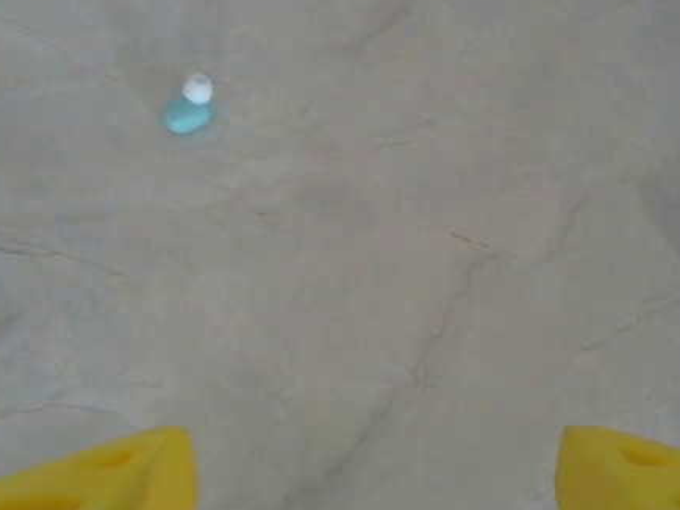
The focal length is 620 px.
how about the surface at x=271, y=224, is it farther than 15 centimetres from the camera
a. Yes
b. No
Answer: a
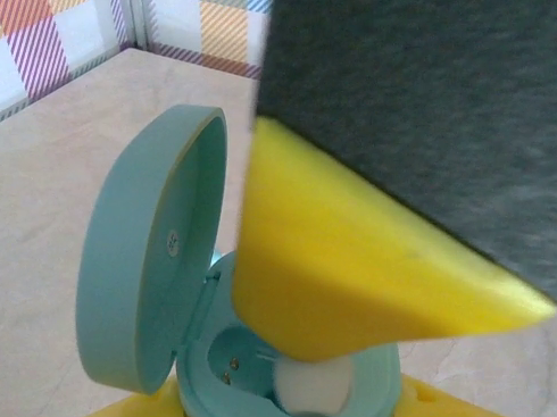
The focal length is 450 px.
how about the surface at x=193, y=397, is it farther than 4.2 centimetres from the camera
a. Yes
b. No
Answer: a
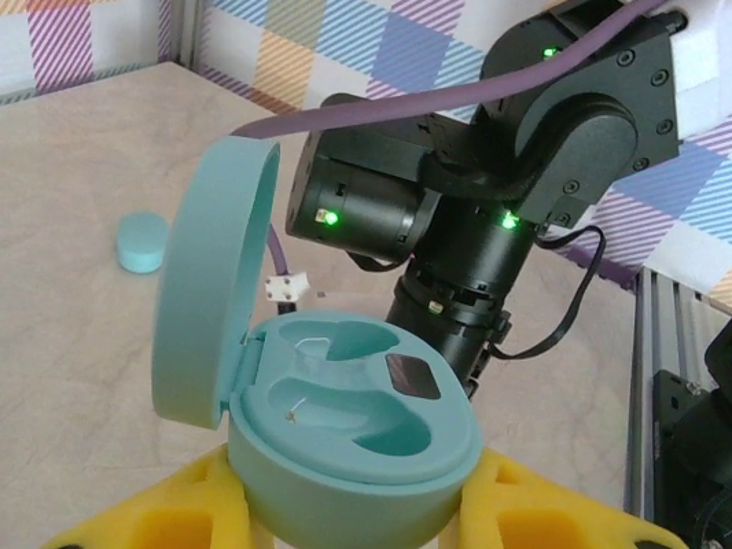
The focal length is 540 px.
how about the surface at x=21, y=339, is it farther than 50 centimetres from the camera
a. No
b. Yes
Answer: a
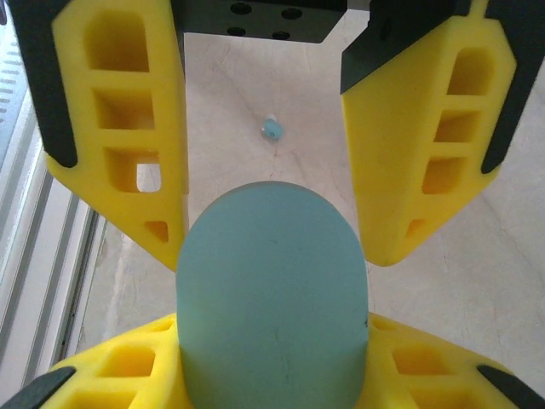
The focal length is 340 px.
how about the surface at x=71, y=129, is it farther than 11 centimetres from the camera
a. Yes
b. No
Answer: b
